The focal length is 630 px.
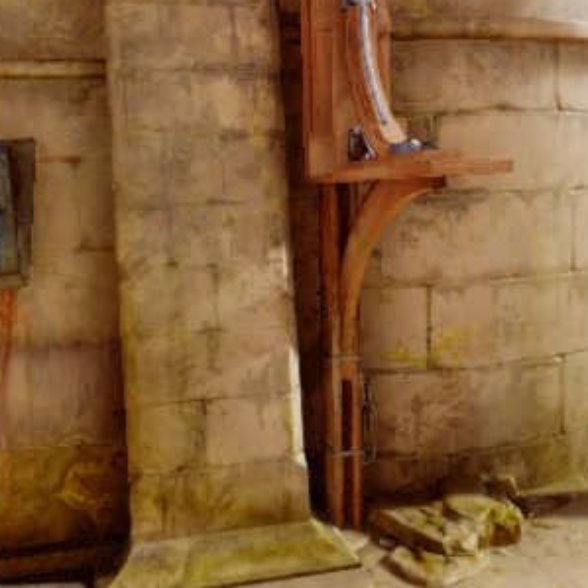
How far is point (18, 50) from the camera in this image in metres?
3.78

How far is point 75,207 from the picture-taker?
4030 millimetres

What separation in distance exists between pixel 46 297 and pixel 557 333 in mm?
3685

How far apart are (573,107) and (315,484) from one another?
10.8 feet

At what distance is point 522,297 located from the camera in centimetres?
471

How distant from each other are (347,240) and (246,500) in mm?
1718

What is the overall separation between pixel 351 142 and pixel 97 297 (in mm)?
1960

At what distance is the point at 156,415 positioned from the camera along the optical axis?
148 inches

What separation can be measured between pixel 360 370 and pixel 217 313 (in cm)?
109

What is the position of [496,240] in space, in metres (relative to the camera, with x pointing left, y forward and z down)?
(-1.40, 4.56, -0.39)

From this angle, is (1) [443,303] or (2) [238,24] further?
(1) [443,303]

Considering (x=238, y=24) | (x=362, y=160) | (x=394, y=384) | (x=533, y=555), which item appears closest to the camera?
(x=362, y=160)

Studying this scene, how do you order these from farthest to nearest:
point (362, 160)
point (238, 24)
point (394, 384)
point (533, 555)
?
point (394, 384)
point (533, 555)
point (238, 24)
point (362, 160)

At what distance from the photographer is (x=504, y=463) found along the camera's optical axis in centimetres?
486

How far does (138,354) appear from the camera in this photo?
3.73 m

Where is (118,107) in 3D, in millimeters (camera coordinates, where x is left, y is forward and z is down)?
(1068, 3658, -1133)

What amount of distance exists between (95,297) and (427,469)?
264 cm

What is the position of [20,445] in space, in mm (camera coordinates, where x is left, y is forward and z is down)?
(1690, 3780, 923)

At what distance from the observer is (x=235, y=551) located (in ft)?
12.7

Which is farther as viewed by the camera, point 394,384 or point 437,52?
point 394,384

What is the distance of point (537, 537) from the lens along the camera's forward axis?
4.16 meters

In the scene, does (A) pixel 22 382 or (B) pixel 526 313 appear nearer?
(A) pixel 22 382

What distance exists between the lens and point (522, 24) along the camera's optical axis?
4245 millimetres
